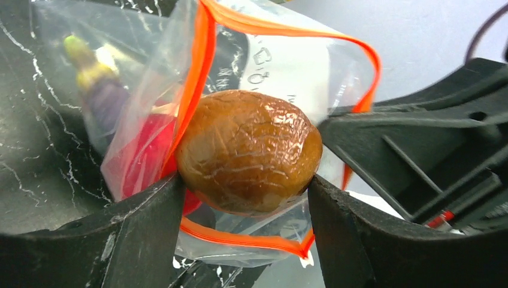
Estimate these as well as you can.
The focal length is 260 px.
Am I right that the brown round food is wider than 10cm?
A. No
B. Yes
A.
How far is the white label seen at (286, 72) from me, looking through this camera?
A. 34cm
B. 57cm
C. 21cm
D. 13cm
D.
